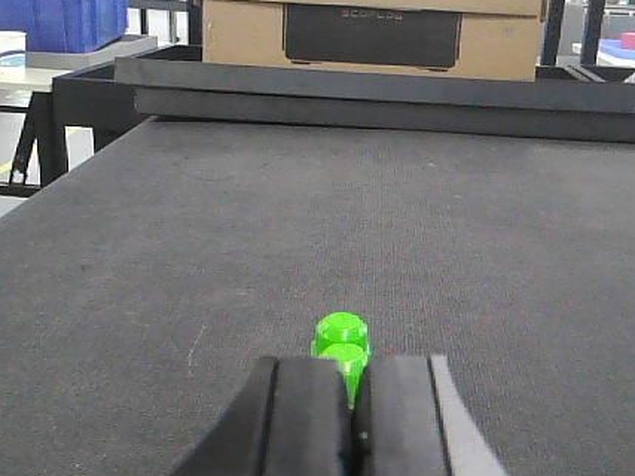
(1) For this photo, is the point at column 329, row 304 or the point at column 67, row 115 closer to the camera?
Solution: the point at column 329, row 304
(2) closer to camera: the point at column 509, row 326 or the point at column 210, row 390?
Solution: the point at column 210, row 390
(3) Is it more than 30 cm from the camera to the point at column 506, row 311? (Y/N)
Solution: Y
